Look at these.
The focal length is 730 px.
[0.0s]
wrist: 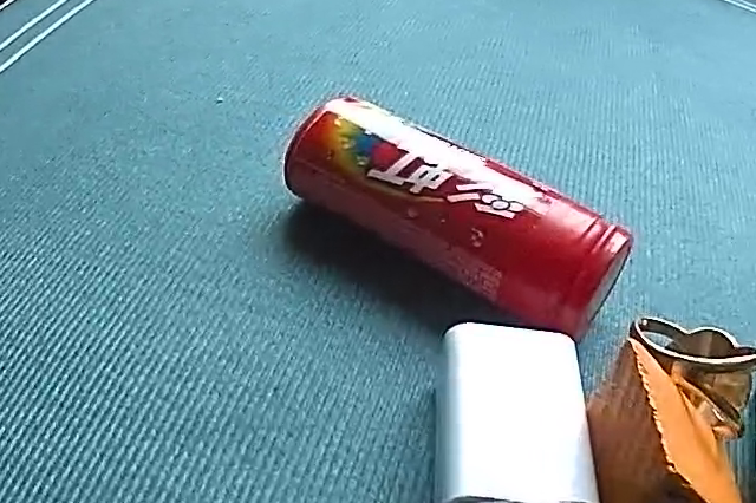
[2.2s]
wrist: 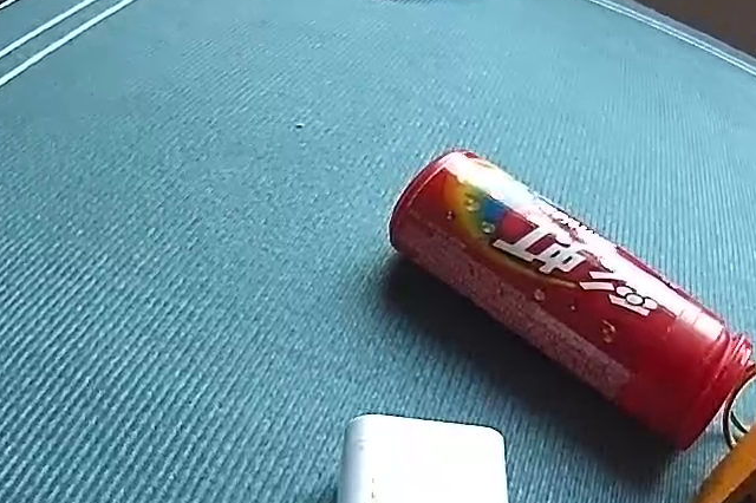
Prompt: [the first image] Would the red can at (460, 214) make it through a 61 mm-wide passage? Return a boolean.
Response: True

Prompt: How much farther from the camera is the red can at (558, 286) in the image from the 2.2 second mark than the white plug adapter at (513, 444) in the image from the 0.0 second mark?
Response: 27 mm

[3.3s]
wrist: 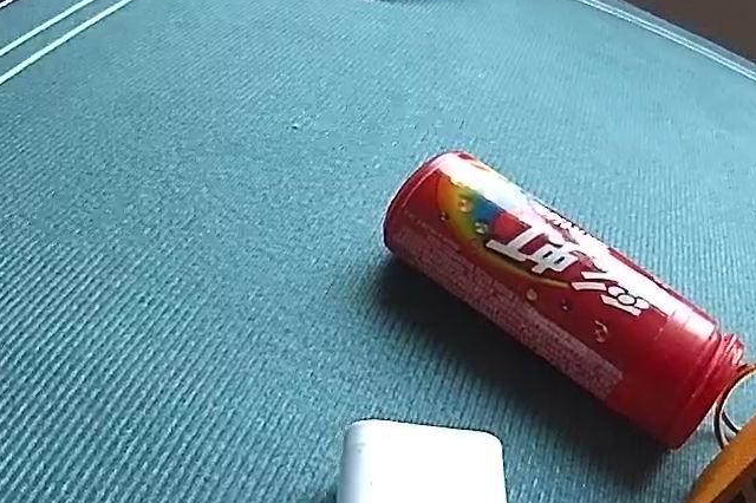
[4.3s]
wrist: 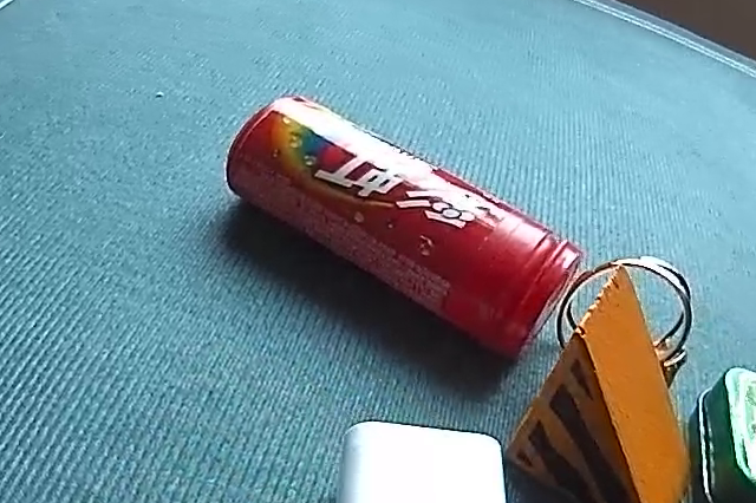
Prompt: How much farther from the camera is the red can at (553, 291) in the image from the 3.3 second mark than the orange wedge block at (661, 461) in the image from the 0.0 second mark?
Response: 46 mm

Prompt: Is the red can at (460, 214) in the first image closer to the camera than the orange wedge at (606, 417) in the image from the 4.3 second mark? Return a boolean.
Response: False

